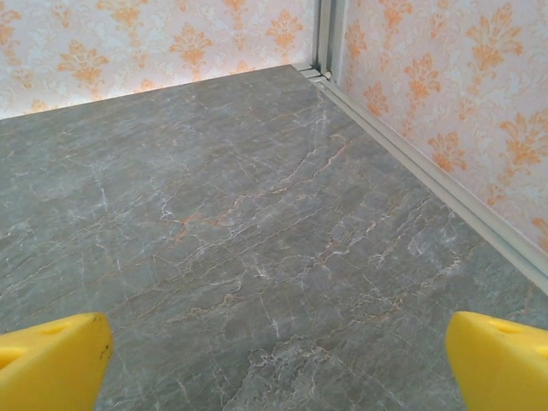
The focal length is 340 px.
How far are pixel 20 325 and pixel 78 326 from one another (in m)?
0.18

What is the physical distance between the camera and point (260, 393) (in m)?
0.18

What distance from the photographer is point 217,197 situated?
295 mm

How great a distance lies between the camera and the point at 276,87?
0.45 meters

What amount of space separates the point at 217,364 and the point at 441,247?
0.18 meters

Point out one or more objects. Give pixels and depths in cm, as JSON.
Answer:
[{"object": "wall rail", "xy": [445, 184], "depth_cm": 30.5}]

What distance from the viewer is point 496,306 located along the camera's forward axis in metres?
0.21

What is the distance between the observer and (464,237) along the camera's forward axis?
25.6cm

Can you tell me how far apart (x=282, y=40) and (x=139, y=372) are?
1.590ft

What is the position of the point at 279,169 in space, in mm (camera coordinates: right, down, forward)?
(2, -32, 322)

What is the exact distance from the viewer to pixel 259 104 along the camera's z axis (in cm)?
41.3

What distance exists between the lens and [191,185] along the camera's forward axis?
30.8cm

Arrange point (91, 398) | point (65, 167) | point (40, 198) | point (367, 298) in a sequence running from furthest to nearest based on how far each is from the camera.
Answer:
1. point (65, 167)
2. point (40, 198)
3. point (367, 298)
4. point (91, 398)

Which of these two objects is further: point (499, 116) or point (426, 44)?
point (426, 44)

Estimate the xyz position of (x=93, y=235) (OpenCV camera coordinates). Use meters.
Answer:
(-0.147, 0.026, 0.267)

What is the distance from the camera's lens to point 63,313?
0.22 m

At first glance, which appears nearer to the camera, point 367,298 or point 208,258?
point 367,298

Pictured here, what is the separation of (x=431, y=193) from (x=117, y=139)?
325mm
